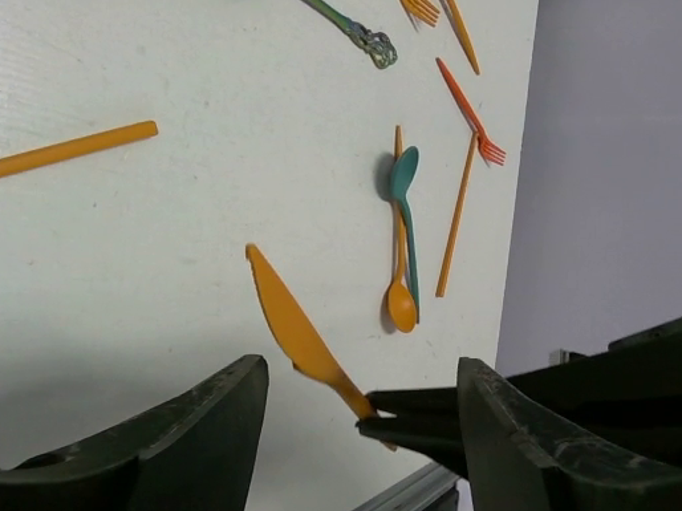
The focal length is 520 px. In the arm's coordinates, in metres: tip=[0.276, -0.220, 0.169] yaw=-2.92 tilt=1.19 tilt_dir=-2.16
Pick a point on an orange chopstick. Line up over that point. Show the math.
Orange chopstick: pixel (80, 146)
Spot straight below the gripper: (309, 360)
Offset right in the image ≈ 0.014 m, after correcting for the viewing angle (in raw pixels, the point is left of the landing spot)
Offset up in the image ≈ 0.071 m
Image right, in the arm's axes = (cos(yaw), sin(yaw)) = (cos(-2.92), sin(-2.92)) = (-0.976, -0.220)
Image up, in the arm's axes = (-sin(yaw), cos(yaw)) = (0.220, -0.976)
Move = offset right × image right + offset up × image up = 0.014 × (-0.976, -0.220) + 0.071 × (0.220, -0.976) = (0.002, -0.072) m
New position = tip + move = (0.276, -0.220) + (0.002, -0.072) = (0.278, -0.292) m
Length of the move = √(0.002² + (-0.072)²) = 0.072 m
Already lined up (within 0.02 m)? 0.072 ≥ 0.02, so no
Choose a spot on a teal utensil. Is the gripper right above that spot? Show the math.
Teal utensil: pixel (405, 169)
Spot straight below the gripper: (309, 360)
Offset right in the image ≈ 0.269 m
Offset up in the image ≈ 0.078 m
Image right, in the arm's axes = (cos(yaw), sin(yaw)) = (cos(-2.92), sin(-2.92)) = (-0.976, -0.220)
Image up, in the arm's axes = (-sin(yaw), cos(yaw)) = (0.220, -0.976)
Move = offset right × image right + offset up × image up = 0.269 × (-0.976, -0.220) + 0.078 × (0.220, -0.976) = (-0.245, -0.135) m
New position = tip + move = (0.276, -0.220) + (-0.245, -0.135) = (0.031, -0.355) m
Length of the move = √((-0.245)² + (-0.135)²) = 0.280 m
Lined up (within 0.02 m)? 0.280 ≥ 0.02, so no
